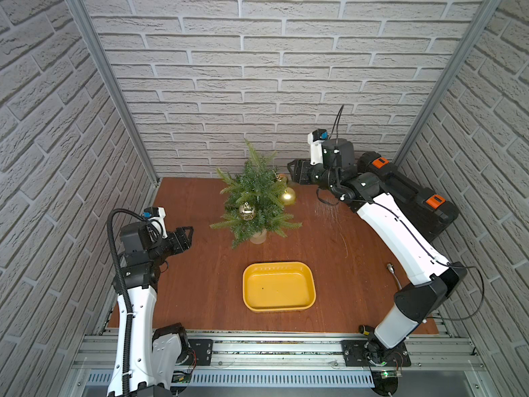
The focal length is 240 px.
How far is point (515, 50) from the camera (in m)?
0.64
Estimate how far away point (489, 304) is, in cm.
71.2
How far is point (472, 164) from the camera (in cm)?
76.8
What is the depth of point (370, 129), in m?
1.06
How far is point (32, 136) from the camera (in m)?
0.58
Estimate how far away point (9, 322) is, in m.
0.54
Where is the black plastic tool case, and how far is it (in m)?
(438, 213), 0.770 m
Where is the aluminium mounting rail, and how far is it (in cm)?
(423, 353), 77.3 cm
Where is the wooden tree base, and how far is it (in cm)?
(259, 237), 97.8 cm
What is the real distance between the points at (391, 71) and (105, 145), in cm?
105.2
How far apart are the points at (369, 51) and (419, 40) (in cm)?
15.4
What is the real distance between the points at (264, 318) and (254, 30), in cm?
93.6
